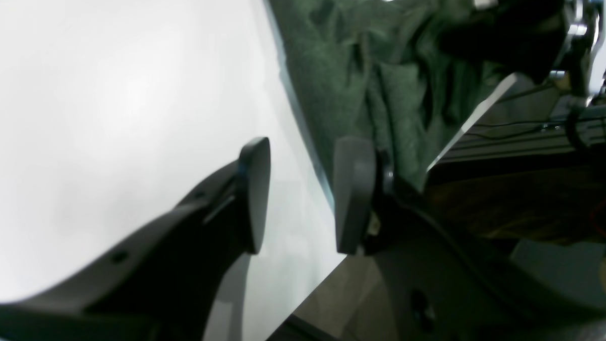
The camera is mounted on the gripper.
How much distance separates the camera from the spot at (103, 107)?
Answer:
5.6 in.
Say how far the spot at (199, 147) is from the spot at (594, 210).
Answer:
37.7 in.
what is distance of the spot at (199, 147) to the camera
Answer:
6.7 in.
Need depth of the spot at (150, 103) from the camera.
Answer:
6.1 in.
